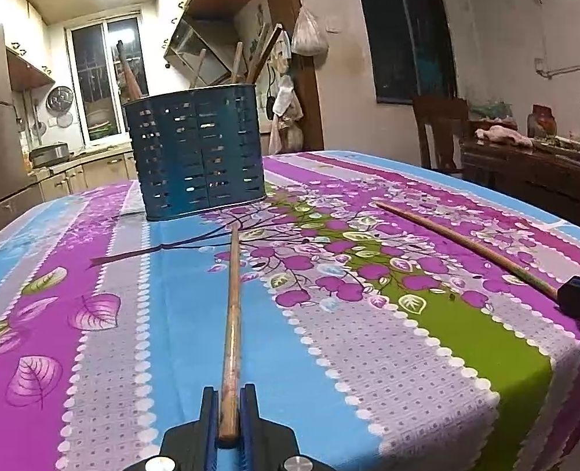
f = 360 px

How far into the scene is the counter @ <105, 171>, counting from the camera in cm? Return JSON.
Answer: {"value_cm": 284.7}
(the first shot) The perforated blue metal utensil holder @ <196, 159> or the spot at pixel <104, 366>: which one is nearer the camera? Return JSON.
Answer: {"value": "spot at pixel <104, 366>"}
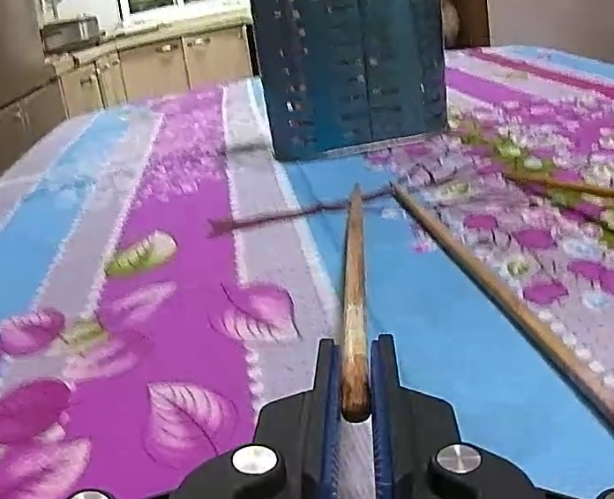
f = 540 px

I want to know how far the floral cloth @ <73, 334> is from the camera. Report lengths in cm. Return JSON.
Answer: {"value_cm": 24.0}
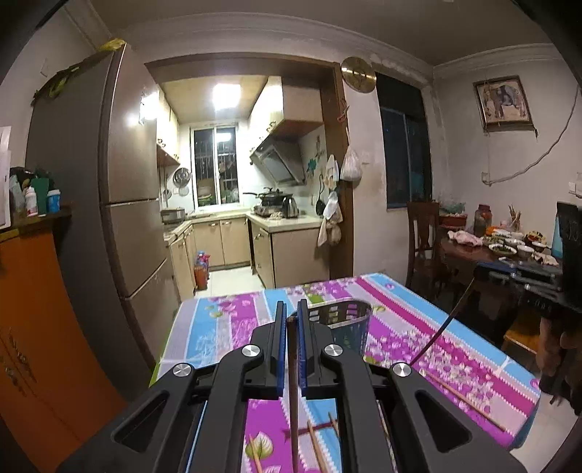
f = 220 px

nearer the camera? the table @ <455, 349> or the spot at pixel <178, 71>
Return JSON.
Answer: {"value": "table @ <455, 349>"}
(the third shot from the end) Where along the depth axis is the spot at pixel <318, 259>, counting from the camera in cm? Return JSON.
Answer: {"value_cm": 25.5}
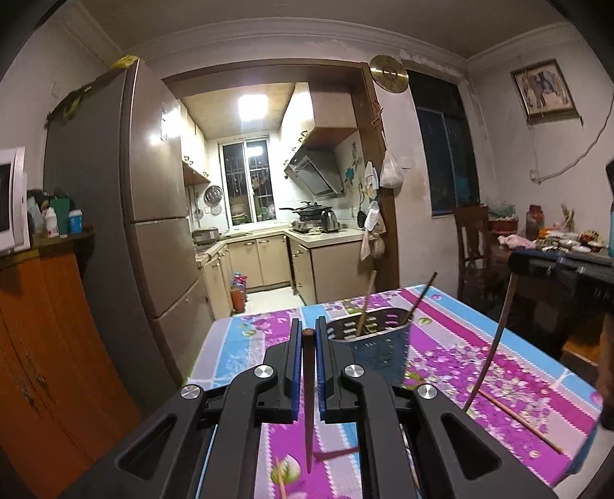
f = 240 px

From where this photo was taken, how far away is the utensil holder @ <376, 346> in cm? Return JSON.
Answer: {"value_cm": 32.4}
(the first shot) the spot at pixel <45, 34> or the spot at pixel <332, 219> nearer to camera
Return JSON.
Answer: {"value": "spot at pixel <332, 219>"}
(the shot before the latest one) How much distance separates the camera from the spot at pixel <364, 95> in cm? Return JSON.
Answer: {"value_cm": 146.1}
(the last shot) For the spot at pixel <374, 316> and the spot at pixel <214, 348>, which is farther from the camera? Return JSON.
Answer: {"value": "spot at pixel <214, 348>"}
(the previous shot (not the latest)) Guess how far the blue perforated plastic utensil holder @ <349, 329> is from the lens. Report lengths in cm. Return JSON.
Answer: {"value_cm": 34.8}
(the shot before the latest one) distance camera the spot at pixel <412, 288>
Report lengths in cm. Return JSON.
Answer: {"value_cm": 192.3}
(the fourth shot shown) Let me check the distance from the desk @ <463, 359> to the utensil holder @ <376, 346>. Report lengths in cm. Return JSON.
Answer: {"value_cm": 24.6}
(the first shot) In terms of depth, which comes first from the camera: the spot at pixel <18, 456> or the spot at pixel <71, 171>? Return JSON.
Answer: {"value": "spot at pixel <18, 456>"}
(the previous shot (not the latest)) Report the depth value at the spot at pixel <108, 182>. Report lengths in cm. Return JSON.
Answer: {"value_cm": 56.1}
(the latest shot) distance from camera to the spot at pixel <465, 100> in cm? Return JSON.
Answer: {"value_cm": 170.7}
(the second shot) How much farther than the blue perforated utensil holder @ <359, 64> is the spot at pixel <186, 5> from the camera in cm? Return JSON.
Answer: {"value_cm": 297.3}
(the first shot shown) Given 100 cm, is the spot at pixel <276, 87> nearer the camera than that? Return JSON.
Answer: {"value": false}
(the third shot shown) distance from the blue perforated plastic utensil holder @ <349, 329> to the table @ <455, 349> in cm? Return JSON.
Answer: {"value_cm": 30.8}
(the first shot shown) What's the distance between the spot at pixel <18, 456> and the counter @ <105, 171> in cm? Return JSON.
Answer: {"value_cm": 321.7}
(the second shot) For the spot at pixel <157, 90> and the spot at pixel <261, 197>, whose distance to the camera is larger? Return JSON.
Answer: {"value": "spot at pixel <157, 90>"}
